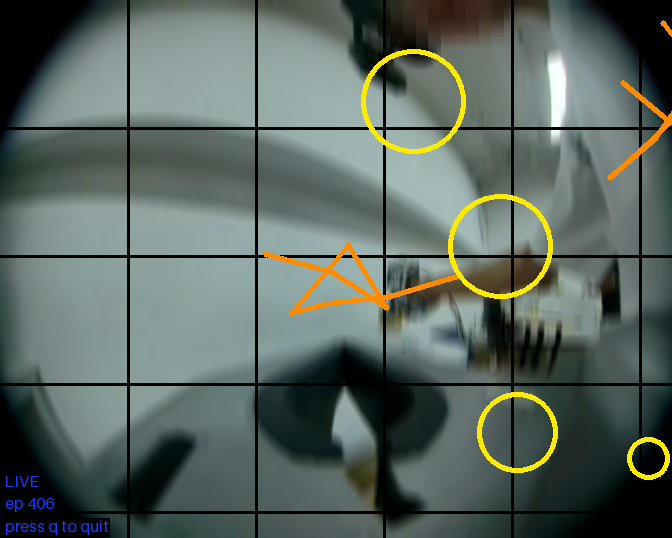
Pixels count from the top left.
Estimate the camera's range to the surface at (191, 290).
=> ~34.5 centimeters.
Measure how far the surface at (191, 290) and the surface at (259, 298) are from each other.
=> ~19.9 centimeters.
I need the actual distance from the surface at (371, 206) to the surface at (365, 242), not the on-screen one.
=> ~18.6 centimeters.
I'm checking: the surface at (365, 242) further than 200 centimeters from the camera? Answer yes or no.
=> No.
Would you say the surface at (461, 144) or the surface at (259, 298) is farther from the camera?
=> The surface at (461, 144).
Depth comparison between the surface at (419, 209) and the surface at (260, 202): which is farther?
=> The surface at (419, 209).
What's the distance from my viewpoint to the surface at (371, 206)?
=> ~72.5 centimeters.
